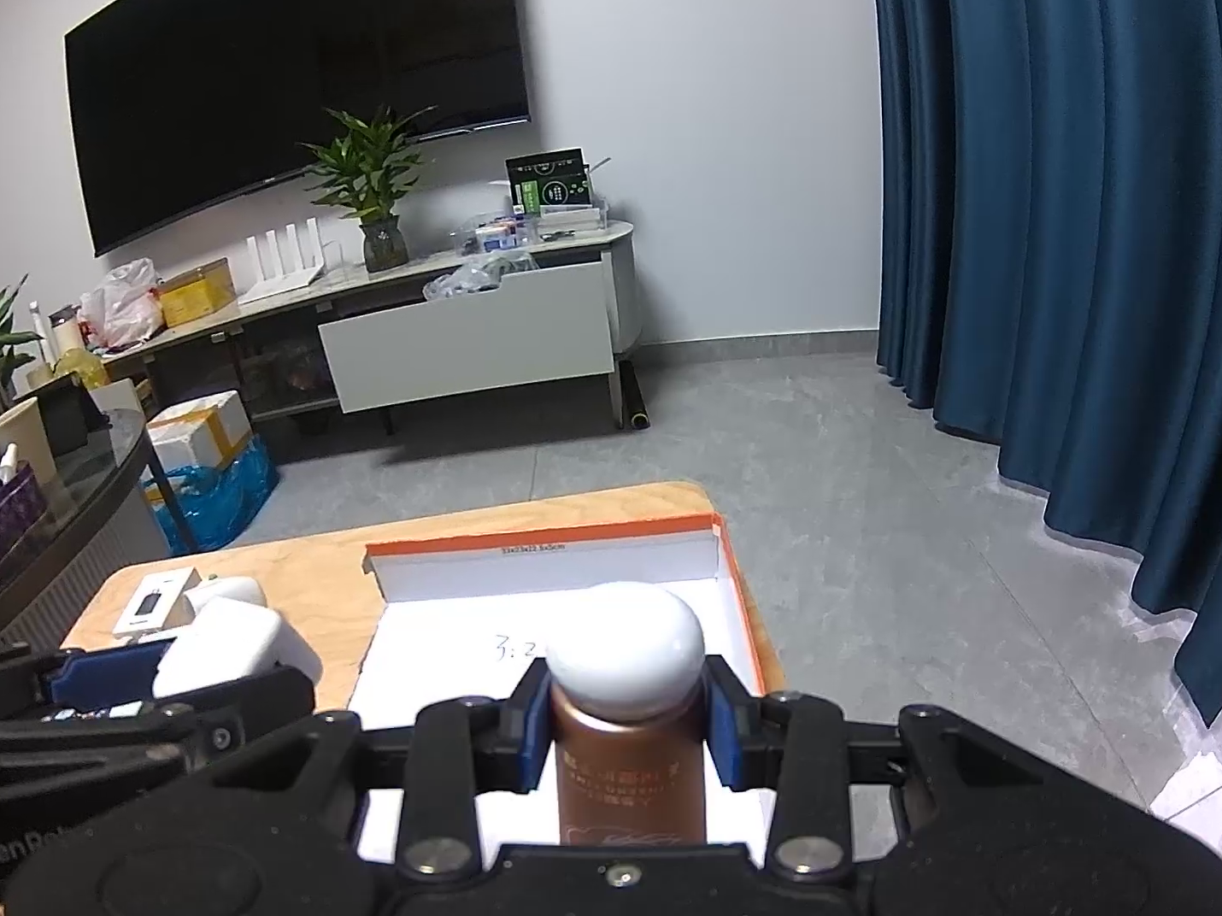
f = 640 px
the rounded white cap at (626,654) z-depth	106 mm
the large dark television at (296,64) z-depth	1160 mm
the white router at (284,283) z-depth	1418 mm
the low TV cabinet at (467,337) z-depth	1221 mm
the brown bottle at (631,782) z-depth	112 mm
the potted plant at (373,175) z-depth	1192 mm
